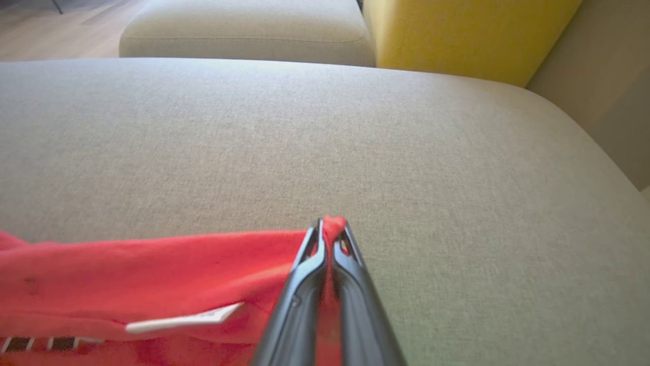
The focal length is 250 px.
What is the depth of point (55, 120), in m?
0.259
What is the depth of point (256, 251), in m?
0.145
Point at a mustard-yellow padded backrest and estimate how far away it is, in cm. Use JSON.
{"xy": [477, 38], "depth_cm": 44.4}
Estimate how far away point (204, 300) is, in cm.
13.1
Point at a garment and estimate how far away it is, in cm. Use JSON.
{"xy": [82, 287], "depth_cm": 13.0}
